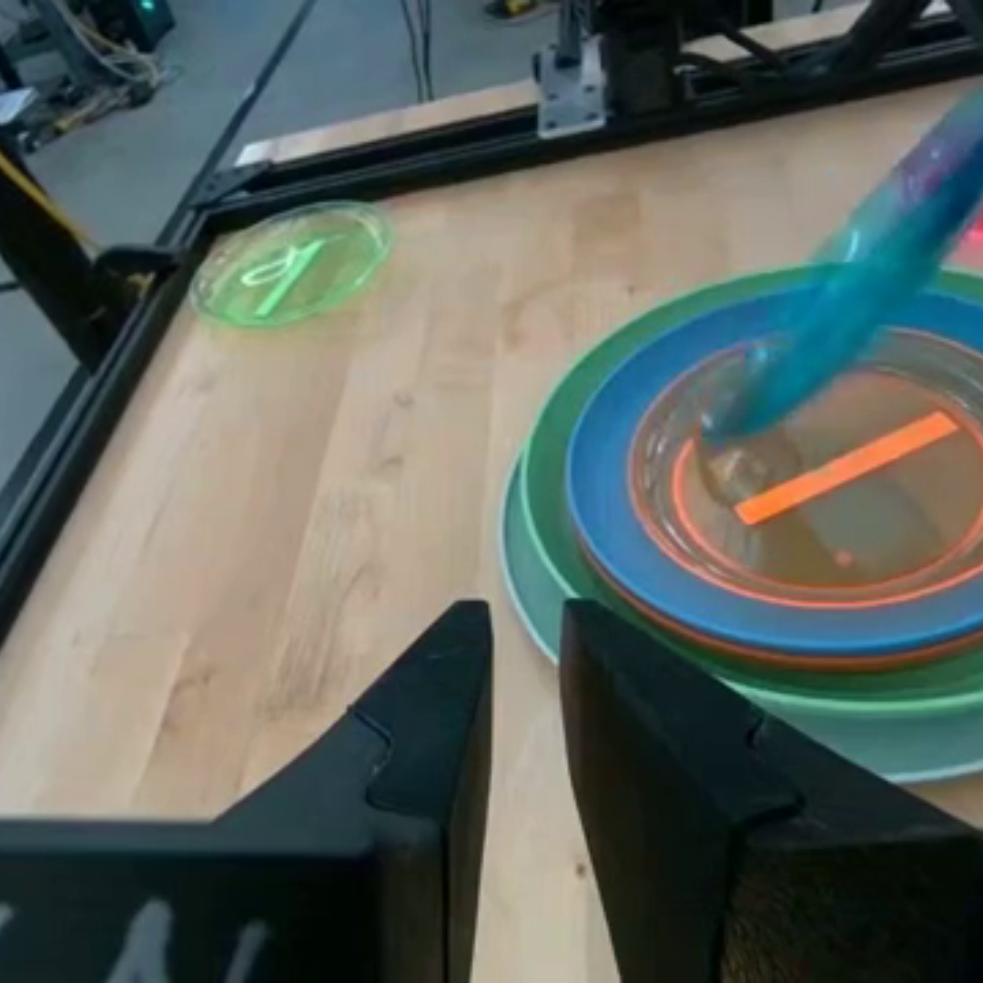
Could you tell me how far to the left or right the blue plate at (607, 471) is from the fingers?
Right: 0.057 meters.
How far away from the fingertips is the orange plate at (828, 492)?
Approx. 0.290 meters.
how far ahead along the gripper direction is the blue plate at (607, 471)
Approx. 0.263 meters.
